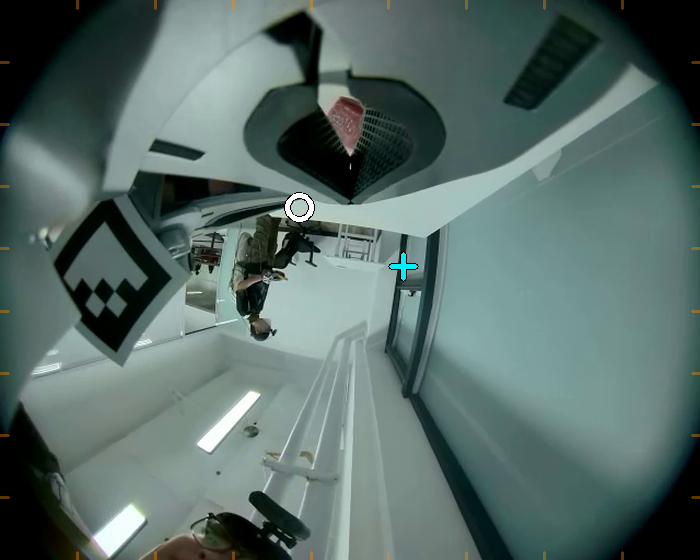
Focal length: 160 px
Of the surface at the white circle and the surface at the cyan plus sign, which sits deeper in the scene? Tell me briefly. It would be the surface at the cyan plus sign.
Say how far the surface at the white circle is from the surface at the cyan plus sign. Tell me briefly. approx 6.0 ft
